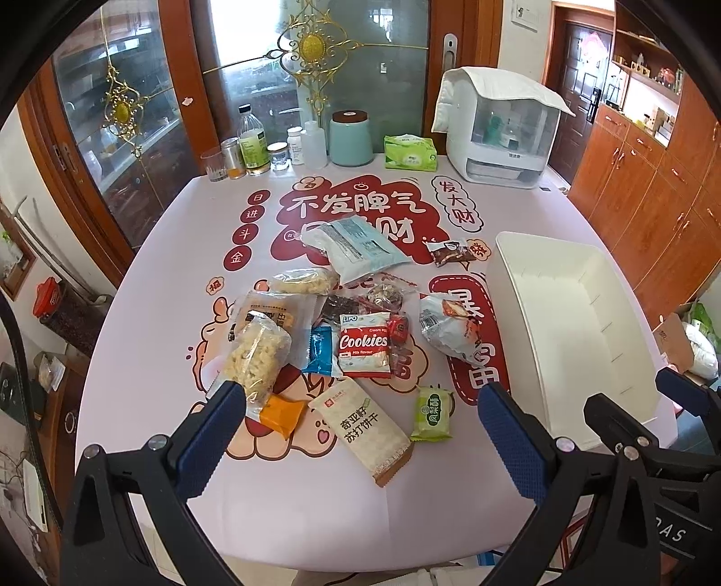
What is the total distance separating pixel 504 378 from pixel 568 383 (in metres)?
0.11

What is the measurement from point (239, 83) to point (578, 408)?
97.1cm

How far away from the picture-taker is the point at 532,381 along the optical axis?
24.6 cm

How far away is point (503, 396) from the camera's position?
0.09m

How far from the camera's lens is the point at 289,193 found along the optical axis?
22.43 inches

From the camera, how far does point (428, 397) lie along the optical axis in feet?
0.97

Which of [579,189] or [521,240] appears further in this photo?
[579,189]

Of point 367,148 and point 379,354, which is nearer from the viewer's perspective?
point 379,354

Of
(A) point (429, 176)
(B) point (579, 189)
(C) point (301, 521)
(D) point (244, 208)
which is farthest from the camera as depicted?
(B) point (579, 189)

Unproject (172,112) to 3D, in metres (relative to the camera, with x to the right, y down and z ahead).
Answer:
(-1.376, -1.428, 1.315)

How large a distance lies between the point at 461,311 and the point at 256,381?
0.819ft

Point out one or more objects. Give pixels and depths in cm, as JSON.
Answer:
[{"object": "teal canister", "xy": [352, 138], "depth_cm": 56.7}, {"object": "cracker packet", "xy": [365, 428], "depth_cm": 27.9}, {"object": "puffed-snack bag", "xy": [256, 356], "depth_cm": 28.2}, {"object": "green packet", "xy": [433, 413], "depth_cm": 28.3}, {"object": "green tissue pack", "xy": [410, 152], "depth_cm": 57.8}, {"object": "white appliance", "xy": [499, 131], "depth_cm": 47.3}]

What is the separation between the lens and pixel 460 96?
46.2 cm

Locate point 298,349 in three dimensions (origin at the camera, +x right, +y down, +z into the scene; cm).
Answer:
(-7.2, 5.2, 32.4)

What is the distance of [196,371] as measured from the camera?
0.33 meters

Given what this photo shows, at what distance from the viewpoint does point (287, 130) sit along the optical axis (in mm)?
610

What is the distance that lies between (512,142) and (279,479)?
2.486 ft

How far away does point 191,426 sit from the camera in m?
0.07
